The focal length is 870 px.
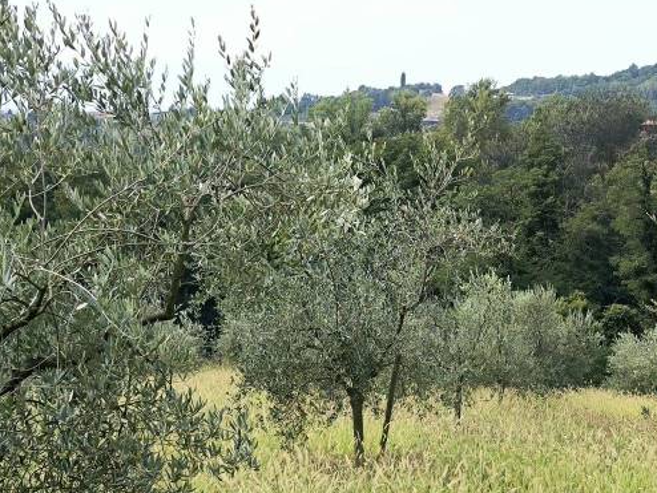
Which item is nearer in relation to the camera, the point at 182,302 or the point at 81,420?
the point at 81,420

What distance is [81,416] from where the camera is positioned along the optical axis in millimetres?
5749

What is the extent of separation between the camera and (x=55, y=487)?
5939 millimetres

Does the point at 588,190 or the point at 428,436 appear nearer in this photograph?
the point at 428,436

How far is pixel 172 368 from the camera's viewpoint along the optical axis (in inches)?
239

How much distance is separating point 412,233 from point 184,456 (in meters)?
10.4

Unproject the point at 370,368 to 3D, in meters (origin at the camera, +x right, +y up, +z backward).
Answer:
(0.74, -2.13, -14.96)

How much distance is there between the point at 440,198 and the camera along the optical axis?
1652 centimetres

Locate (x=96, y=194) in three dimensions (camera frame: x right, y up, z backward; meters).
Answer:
(-2.11, 0.46, -8.29)

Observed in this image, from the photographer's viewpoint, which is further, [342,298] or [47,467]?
[342,298]

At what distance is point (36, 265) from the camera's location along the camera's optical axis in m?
4.66

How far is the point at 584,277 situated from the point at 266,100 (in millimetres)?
56693

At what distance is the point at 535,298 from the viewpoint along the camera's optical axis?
3508 cm

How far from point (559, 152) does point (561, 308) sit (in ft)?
71.9

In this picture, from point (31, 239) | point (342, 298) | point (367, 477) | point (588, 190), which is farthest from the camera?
point (588, 190)

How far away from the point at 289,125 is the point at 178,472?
2.68 meters

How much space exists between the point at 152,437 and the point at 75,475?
55 centimetres

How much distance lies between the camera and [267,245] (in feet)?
21.0

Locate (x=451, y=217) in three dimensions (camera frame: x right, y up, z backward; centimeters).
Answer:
(228, 53, -1594)

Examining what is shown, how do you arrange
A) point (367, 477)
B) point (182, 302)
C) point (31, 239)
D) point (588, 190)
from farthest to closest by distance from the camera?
point (588, 190) → point (367, 477) → point (182, 302) → point (31, 239)

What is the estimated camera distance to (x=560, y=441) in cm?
1582

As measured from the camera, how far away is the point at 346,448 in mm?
16144

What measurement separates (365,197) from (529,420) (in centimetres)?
1424
